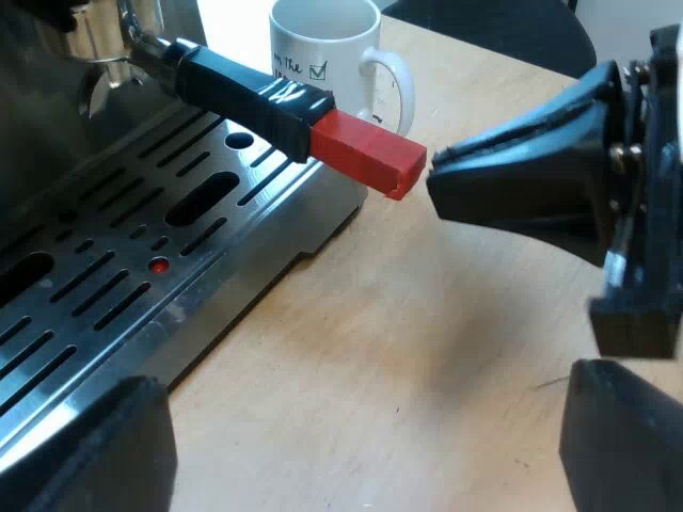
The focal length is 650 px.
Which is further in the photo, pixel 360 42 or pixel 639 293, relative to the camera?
pixel 360 42

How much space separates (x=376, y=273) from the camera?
1.411ft

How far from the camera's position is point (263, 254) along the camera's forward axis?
0.373m

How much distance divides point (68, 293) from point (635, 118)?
272 millimetres

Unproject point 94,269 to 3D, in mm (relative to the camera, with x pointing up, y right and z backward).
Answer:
(2, -137, -348)

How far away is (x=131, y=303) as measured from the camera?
331 millimetres

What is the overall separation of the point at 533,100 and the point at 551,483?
1.188 feet

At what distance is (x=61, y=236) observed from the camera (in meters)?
0.360

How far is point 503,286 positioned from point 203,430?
8.31 inches

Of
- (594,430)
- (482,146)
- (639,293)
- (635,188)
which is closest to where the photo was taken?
(594,430)

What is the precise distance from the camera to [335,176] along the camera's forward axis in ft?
1.367

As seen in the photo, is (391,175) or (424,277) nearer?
(391,175)

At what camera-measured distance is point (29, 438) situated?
0.280 metres

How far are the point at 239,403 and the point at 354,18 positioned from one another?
0.308 m

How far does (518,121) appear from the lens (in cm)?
23.8

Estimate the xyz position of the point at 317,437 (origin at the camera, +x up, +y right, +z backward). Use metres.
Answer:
(-0.089, -0.018, -0.348)

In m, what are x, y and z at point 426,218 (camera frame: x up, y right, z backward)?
(0.039, 0.055, -0.469)

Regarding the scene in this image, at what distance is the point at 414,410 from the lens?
362 millimetres

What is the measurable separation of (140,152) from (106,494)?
0.352m

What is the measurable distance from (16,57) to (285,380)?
0.221m

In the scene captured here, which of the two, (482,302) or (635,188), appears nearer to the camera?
(635,188)

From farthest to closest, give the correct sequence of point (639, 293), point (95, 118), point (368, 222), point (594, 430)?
point (368, 222) > point (95, 118) > point (639, 293) > point (594, 430)

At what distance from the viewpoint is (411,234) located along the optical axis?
458mm
